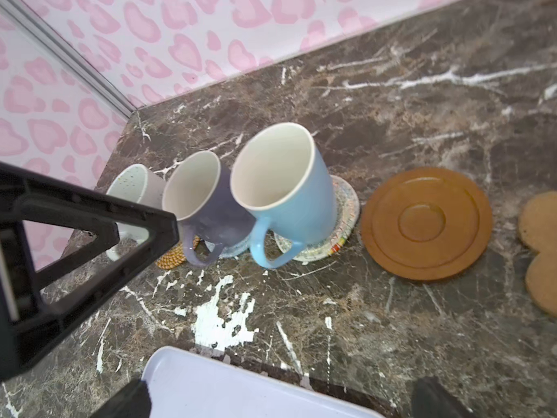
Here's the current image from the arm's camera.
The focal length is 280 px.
[INFO] gripper advance to level with the light blue mug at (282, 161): 9 inches
[INFO] jaw alignment to the light blue mug: right by 0 inches, up by 1 inch
